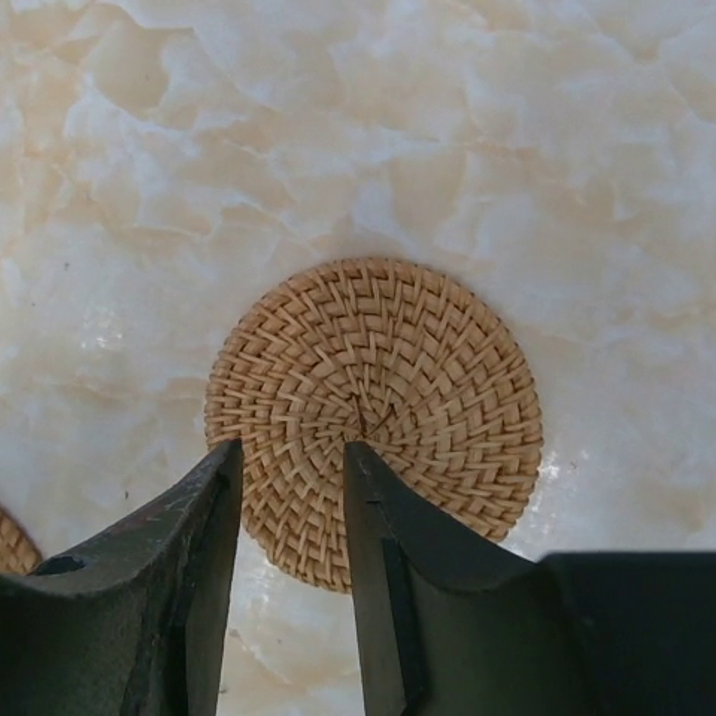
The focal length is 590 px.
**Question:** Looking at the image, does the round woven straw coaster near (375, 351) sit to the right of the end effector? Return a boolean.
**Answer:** true

